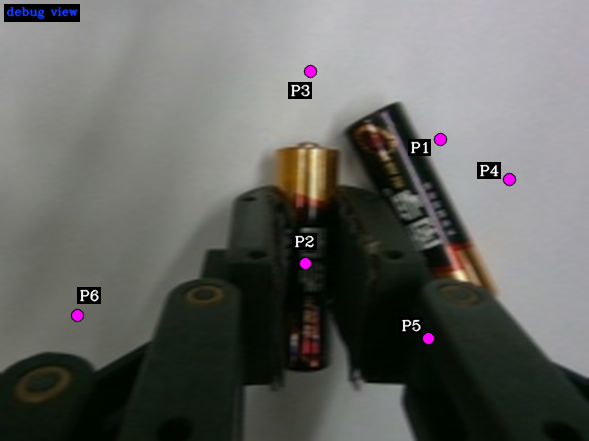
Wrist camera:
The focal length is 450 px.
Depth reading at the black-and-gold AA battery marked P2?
3.5 inches
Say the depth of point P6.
4.3 inches
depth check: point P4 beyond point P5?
Yes
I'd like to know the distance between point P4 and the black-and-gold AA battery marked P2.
2.3 inches
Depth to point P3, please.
4.3 inches
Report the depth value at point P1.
4.4 inches
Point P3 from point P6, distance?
3.3 inches
